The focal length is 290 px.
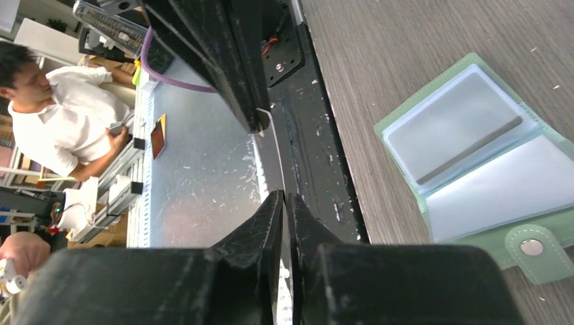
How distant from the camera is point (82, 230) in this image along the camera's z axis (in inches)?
32.58

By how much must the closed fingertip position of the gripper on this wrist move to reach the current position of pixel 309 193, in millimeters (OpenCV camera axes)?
(27, 18, 186)

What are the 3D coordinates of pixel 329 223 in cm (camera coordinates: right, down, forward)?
(4.3, 6.3, 31.0)

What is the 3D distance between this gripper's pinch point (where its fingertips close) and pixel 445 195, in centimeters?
14.3

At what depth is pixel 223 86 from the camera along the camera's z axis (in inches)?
6.00

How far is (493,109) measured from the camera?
0.709ft

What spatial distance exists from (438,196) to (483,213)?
0.042m

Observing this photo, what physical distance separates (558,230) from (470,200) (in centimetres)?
4.7

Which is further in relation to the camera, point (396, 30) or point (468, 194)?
point (396, 30)

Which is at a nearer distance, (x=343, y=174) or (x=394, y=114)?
(x=394, y=114)

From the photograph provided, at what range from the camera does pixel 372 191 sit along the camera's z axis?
284 millimetres

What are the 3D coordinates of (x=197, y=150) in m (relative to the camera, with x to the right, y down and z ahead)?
(-0.166, -0.023, 0.531)

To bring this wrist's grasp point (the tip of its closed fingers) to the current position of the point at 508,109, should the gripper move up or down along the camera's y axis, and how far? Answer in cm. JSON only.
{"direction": "up", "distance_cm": 5.6}

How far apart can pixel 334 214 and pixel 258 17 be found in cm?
22.4

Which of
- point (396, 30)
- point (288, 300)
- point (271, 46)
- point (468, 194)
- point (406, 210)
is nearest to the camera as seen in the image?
point (288, 300)

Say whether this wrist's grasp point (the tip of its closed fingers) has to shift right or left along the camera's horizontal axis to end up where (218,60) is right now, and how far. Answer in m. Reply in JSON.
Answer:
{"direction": "left", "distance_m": 0.028}

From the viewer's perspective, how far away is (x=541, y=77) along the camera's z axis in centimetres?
21.0

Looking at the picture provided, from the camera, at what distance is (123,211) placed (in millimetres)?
752

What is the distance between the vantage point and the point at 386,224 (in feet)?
0.880

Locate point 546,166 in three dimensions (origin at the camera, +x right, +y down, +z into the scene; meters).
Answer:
(0.158, 0.002, 0.178)

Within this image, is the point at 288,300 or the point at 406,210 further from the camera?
the point at 406,210

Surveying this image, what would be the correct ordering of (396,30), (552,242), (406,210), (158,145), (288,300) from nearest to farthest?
1. (288,300)
2. (552,242)
3. (406,210)
4. (396,30)
5. (158,145)

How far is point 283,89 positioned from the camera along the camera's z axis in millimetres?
402

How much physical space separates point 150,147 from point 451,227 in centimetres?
66.4

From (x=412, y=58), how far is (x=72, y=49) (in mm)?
4335

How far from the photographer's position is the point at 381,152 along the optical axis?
0.286 meters

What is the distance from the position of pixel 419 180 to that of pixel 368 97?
10.9 cm
